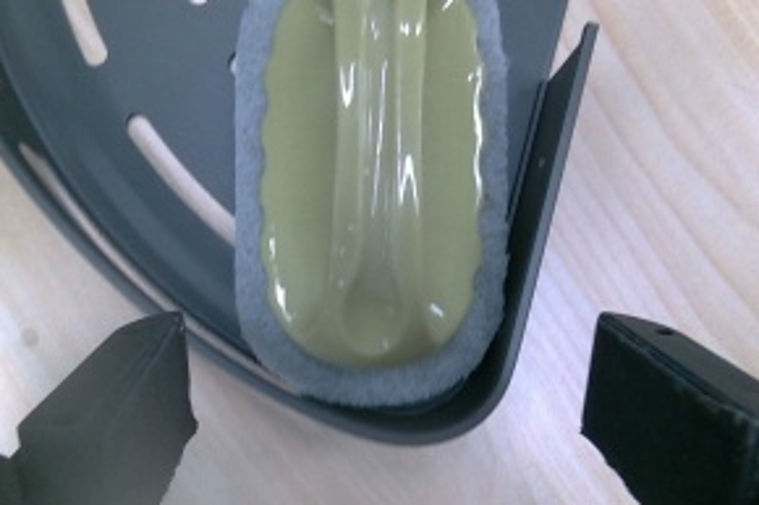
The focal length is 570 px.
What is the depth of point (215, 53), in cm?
18.9
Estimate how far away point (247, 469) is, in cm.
19.2
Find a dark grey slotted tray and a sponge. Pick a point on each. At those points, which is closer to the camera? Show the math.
Dark grey slotted tray: at (58, 111), depth ≈ 18.9 cm
Sponge: at (396, 372), depth ≈ 16.5 cm
Depths: 16.5 < 18.9
Answer: sponge
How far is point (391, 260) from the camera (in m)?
0.150
